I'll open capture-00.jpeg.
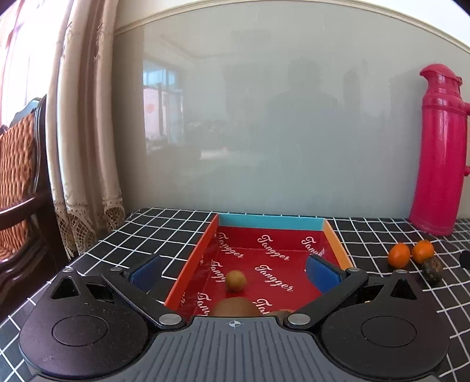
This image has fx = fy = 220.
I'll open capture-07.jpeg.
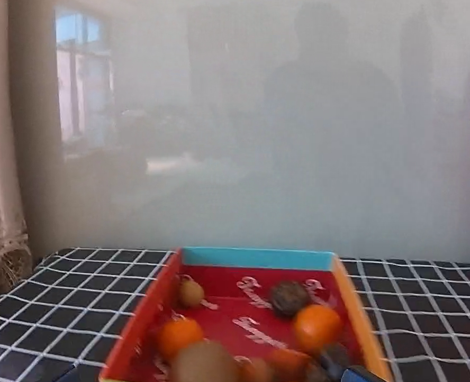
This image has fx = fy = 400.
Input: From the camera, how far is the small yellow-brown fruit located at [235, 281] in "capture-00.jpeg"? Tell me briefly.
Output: Roughly 24.2 cm.
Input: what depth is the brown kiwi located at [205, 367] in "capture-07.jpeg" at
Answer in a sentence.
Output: I'd estimate 22.9 cm.
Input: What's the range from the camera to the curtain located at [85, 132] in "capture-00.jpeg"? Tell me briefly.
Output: Around 45.4 cm.
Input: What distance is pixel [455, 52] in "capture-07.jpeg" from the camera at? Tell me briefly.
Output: Maybe 51.4 cm.
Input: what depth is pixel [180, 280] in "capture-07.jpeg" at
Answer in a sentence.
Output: It's 40.3 cm away.
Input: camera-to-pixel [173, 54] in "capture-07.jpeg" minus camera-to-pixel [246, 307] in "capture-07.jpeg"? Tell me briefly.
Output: About 18.4 cm further away.
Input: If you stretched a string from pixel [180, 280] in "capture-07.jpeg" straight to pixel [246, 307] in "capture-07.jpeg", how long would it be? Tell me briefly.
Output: Somewhere around 7.4 cm.
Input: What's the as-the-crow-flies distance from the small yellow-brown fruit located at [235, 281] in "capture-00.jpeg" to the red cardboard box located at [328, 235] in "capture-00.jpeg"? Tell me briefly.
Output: approx 14.1 cm
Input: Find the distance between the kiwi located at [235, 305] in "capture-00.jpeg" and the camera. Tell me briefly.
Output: Somewhere near 16.9 cm.
